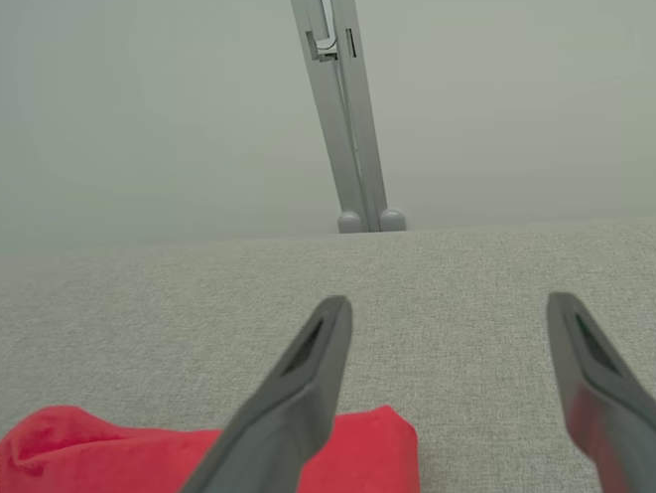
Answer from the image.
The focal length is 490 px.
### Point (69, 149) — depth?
0.855 metres

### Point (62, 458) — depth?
0.242 metres

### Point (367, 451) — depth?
0.214 metres

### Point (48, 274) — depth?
0.526 metres

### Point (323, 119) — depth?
0.716 metres

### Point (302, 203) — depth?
0.799 metres

